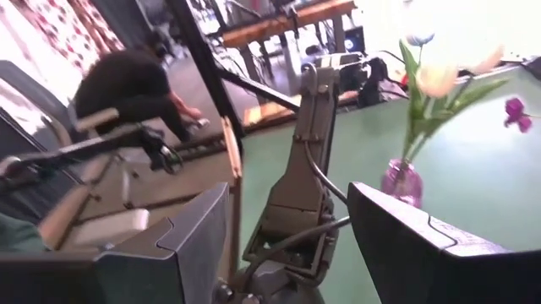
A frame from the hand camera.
Up or down in the image to point at the white tulip at (436,75)? Reply in plain English. Answer: Shift up, then it points at the white tulip at (436,75).
In the direction the gripper is pointing, how far off is the purple flower at (517,117)? No need to be exact. Reply in plain English. Answer: Around 16 centimetres forward.
Does the purple flower at (517,117) lie on the left-hand or right-hand side of the gripper? Reply in plain English. Answer: Looks like right.
how far is the white tulip at (436,75) off the gripper centerline, left or right? No need to be exact. Reply in plain English. Answer: About 14 centimetres to the right.
what's the forward distance to the white tulip at (436,75) from the fingertips along the gripper's axis
No need to be exact. Reply in plain English. Answer: 16 centimetres or so.
